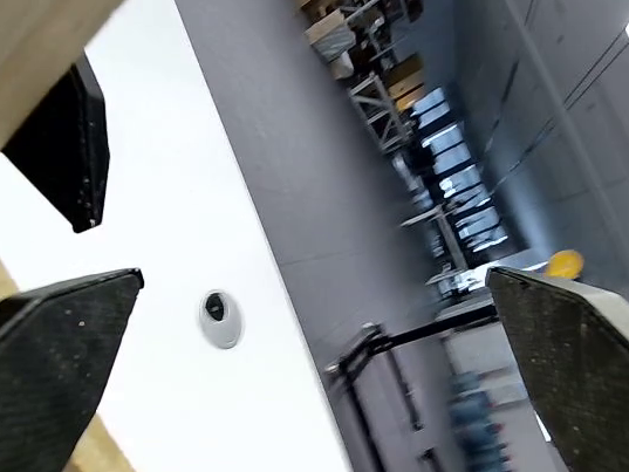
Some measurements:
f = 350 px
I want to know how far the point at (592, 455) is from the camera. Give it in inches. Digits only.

2.4

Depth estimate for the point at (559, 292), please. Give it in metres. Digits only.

0.069

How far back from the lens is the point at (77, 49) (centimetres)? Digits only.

9.0

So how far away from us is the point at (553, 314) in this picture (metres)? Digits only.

0.070

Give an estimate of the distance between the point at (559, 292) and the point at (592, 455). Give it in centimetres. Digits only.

2.9

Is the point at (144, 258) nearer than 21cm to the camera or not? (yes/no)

No.

